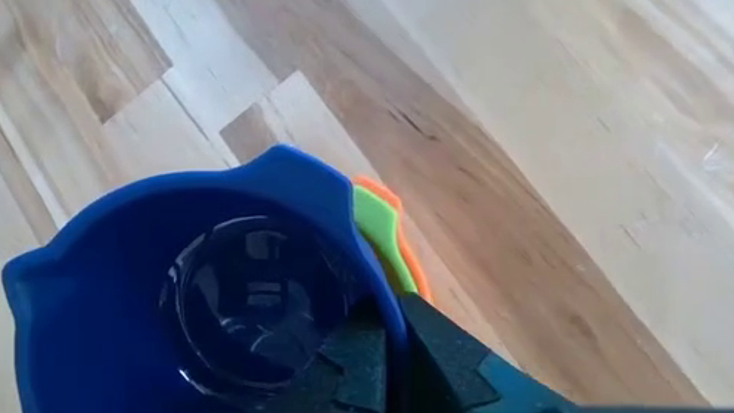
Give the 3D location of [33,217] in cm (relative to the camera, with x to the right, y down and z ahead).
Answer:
(-15.7, 0.5, 21.6)

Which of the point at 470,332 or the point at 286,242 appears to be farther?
the point at 470,332

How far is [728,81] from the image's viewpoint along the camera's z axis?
0.587 feet

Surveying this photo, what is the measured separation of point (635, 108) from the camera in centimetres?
18.3

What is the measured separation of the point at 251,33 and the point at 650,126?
16.5 centimetres

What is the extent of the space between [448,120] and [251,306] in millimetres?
110

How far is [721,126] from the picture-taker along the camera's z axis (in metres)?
0.177

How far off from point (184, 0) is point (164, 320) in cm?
16.2

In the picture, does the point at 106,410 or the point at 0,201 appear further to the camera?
the point at 0,201

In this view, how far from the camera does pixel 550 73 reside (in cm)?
18.9

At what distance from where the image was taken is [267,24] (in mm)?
212

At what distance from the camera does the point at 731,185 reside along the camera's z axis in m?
0.173

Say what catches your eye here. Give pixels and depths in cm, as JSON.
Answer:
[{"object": "dark purple-blue cup", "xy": [198, 319], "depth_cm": 12.4}]

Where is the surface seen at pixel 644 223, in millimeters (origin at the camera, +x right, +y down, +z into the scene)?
(100, 6, 176)

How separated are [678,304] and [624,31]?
10.3 centimetres

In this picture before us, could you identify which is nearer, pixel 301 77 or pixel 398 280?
pixel 398 280

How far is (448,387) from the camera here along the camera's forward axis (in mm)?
64

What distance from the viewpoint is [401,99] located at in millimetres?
197
